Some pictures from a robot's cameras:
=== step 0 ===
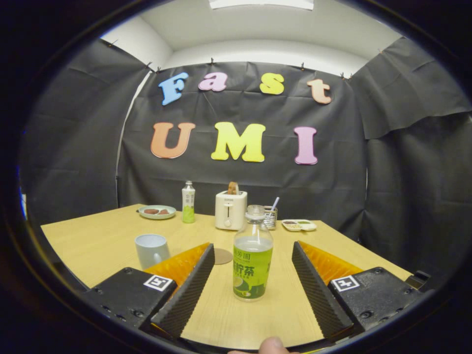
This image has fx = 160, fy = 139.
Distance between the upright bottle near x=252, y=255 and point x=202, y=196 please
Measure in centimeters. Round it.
Somewhere around 82 centimetres.
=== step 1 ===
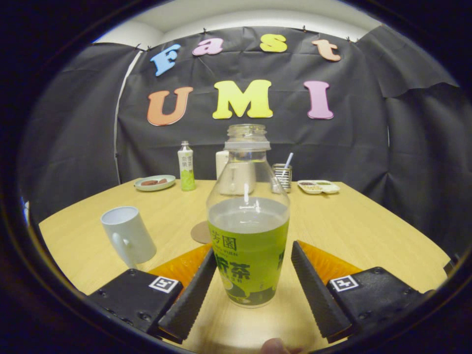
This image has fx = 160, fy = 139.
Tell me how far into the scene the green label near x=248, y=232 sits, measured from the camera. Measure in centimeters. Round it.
8 centimetres from the camera.
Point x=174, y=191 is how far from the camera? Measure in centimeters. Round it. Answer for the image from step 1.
I'd estimate 63 centimetres.
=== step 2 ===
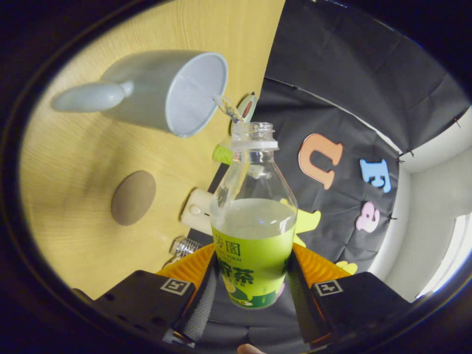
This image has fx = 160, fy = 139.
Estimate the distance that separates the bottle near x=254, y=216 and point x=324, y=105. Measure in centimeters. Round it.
Close to 111 centimetres.
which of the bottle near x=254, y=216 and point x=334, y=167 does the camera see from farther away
Point x=334, y=167 lies farther out.
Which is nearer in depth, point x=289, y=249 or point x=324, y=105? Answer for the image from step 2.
Point x=289, y=249 is closer.
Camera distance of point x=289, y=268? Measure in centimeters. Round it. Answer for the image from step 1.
Looks like 19 centimetres.
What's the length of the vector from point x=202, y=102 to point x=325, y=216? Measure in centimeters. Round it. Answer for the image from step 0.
I'd say 124 centimetres.
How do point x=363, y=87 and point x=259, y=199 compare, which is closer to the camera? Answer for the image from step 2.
The nearer one is point x=259, y=199.
